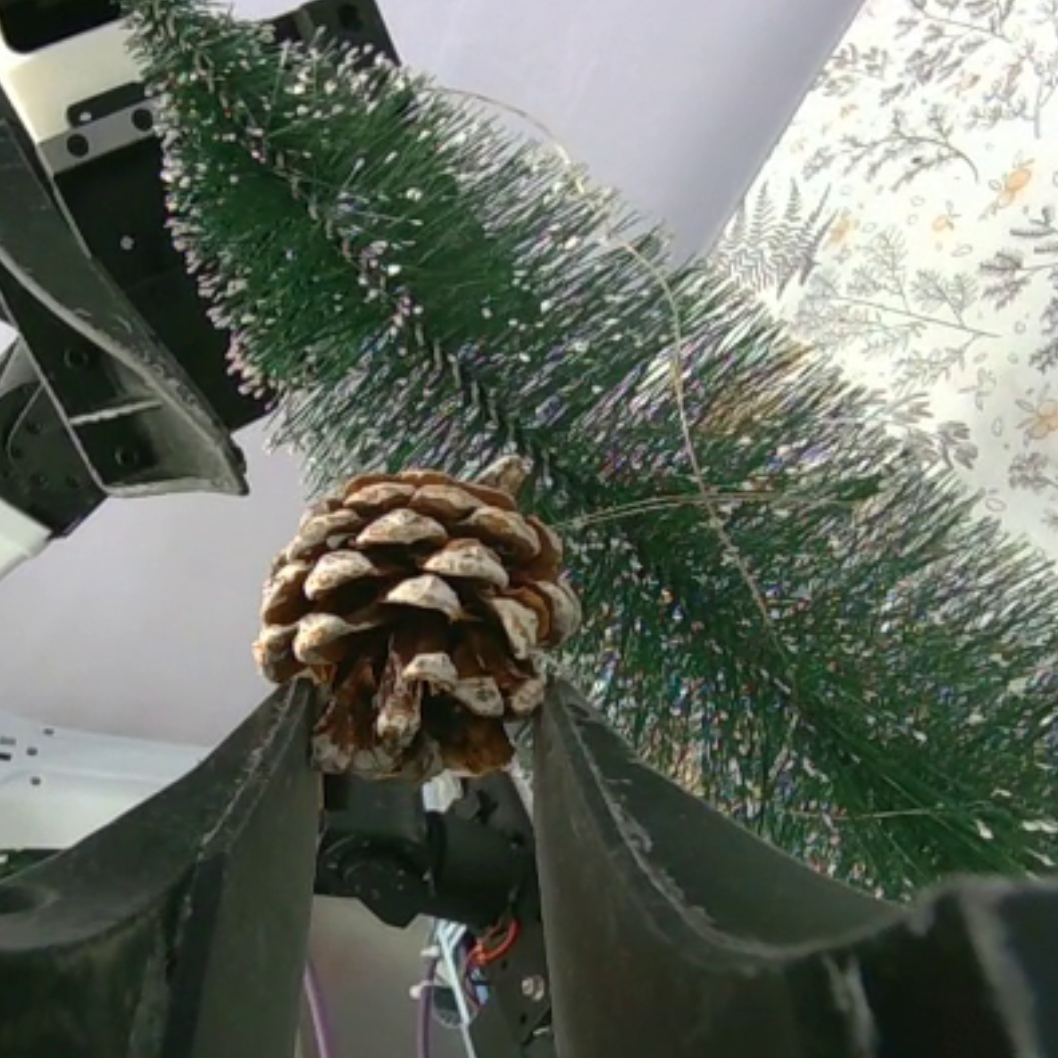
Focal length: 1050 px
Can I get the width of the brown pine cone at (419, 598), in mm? 42 millimeters
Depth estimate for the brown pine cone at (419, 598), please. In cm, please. 13 centimeters
